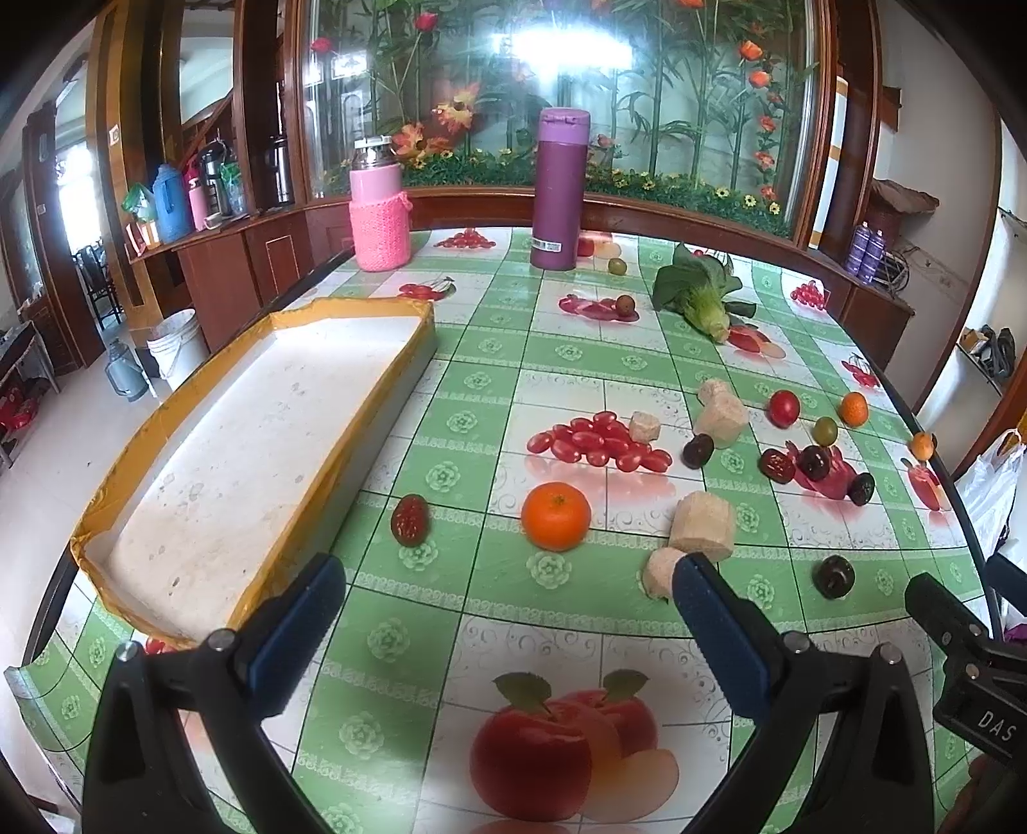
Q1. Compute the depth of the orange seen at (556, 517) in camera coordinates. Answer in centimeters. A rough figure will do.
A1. about 19 cm

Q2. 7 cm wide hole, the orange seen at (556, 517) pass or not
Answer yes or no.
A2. yes

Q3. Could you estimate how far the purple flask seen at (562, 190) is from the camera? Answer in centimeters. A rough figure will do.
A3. about 41 cm

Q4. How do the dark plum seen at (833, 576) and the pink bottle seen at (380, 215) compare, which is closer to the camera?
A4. the dark plum

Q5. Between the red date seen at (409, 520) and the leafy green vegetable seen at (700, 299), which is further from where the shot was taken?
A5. the leafy green vegetable

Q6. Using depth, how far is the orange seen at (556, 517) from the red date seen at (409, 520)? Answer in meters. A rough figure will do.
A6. about 0.07 m

